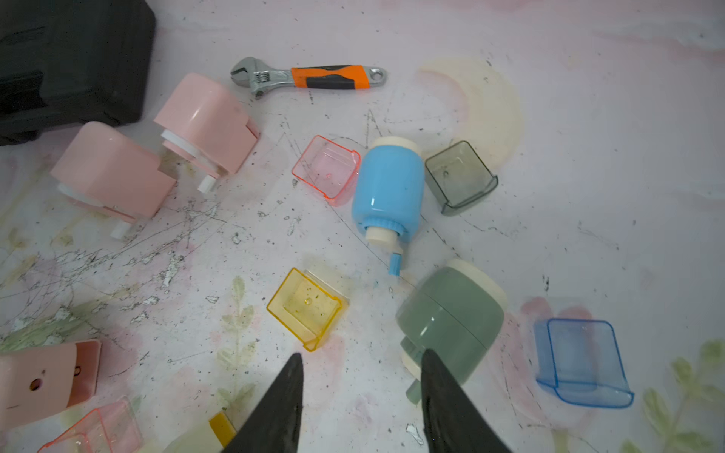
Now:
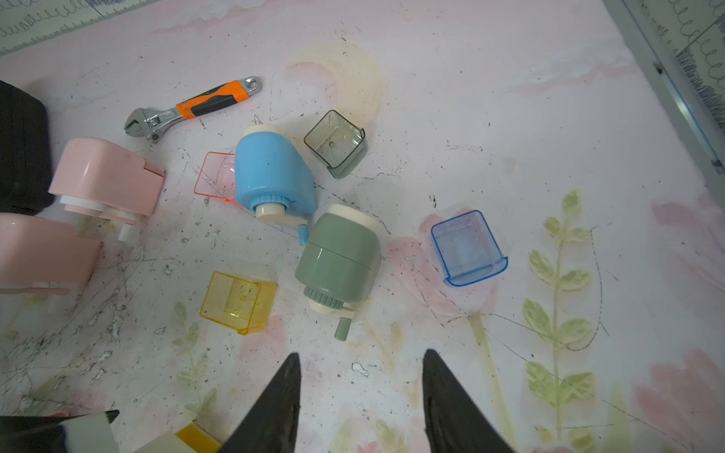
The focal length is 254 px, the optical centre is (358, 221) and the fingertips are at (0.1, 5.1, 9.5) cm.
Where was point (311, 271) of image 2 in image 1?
[422, 327]
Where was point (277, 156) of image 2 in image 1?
[415, 183]
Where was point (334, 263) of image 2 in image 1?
[451, 329]
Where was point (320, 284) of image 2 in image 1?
[427, 344]
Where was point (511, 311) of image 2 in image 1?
[606, 446]
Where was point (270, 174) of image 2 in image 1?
[402, 200]
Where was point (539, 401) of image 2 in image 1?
out of view
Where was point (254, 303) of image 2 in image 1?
[329, 320]
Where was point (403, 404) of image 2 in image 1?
out of view
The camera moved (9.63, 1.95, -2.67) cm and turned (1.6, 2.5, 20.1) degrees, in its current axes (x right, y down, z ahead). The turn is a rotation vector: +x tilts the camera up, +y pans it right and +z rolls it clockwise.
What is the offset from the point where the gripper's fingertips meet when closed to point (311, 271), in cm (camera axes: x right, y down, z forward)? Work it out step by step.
Same point in image 1: (422, 327)
Lens distortion: small
Corrected for the turn = (422, 327) rotated by (-1.6, -2.5, -20.1) degrees = (445, 307)
Shift in x = 445 - 311 = 134 px
Pixels from centre = 445 - 358 = 87 px
Depth = (focal length × move right - pixels from centre × move ahead) / shift = (254 × 9.63 - 87 × (-2.67)) / 134 = (2446.02 - (-232.29)) / 134 = 2678.31 / 134 = 20.0 cm
Right of the camera ≈ -3.7 cm
Down from the camera ≈ 3.7 cm
From the fingertips = (right, down, depth) - fingertips = (-3.7, 3.7, 20.0) - (0.1, 5.1, 9.5) = (-3.8, -1.4, 10.5) cm
Would the fingertips close on that exact spot? no
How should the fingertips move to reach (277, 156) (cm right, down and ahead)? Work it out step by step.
Same point in image 1: (415, 183)
Lens distortion: small
Corrected for the turn = (415, 183) rotated by (-1.6, -2.5, -20.1) degrees = (388, 175)
Shift in x = 388 - 277 = 111 px
Pixels from centre = 388 - 358 = 30 px
Depth = (focal length × move right - pixels from centre × move ahead) / shift = (254 × 9.63 - 30 × (-2.67)) / 111 = (2446.02 - (-80.1)) / 111 = 2526.12 / 111 = 22.8 cm
Right of the camera ≈ -7.3 cm
Down from the camera ≈ -5.5 cm
From the fingertips = (right, down, depth) - fingertips = (-7.3, -5.5, 22.8) - (0.1, 5.1, 9.5) = (-7.4, -10.6, 13.3) cm
Would the fingertips close on that exact spot? no
